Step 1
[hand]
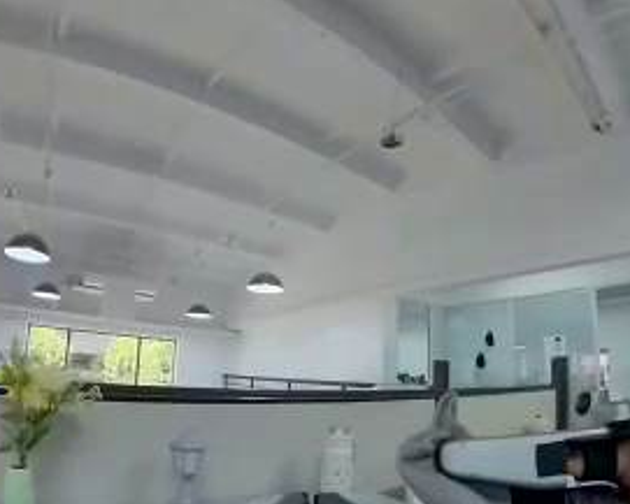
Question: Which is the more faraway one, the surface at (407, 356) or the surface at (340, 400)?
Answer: The more distant is the surface at (407, 356).

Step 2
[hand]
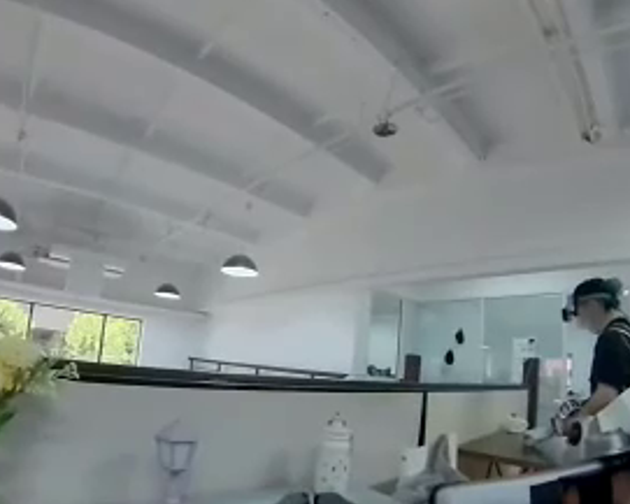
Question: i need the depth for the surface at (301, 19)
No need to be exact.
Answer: Roughly 2.7 m from the viewpoint.

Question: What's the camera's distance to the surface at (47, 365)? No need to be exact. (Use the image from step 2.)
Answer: Close to 0.4 m.

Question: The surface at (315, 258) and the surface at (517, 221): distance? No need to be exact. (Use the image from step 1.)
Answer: approx 3.2 m

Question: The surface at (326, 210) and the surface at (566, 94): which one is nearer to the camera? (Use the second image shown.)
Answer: Closer: the surface at (566, 94)

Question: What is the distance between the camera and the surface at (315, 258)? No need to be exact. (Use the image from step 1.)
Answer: Its depth is about 5.8 m.

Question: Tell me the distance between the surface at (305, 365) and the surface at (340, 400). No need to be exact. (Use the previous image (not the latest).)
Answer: Around 4.4 m, point to point.

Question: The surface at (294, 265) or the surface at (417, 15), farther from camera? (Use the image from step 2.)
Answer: Farther: the surface at (294, 265)

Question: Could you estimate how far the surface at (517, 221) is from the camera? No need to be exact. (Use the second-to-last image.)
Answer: Roughly 3.6 m.

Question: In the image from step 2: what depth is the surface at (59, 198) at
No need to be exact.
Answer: Depth: 4.7 m.

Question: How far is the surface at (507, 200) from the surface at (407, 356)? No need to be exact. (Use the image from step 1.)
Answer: About 2.4 m apart.

